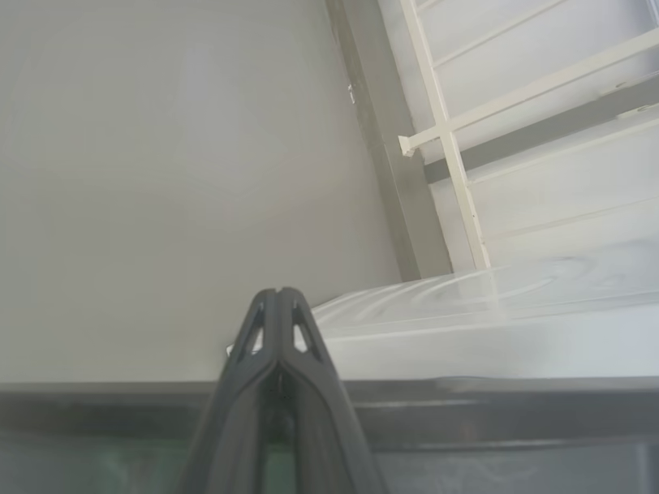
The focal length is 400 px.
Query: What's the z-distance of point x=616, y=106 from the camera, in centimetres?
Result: It's about 114.0 centimetres away.
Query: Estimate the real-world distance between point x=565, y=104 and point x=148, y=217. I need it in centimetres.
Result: My estimate is 117.6 centimetres.
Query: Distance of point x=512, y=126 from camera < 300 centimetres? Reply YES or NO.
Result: YES
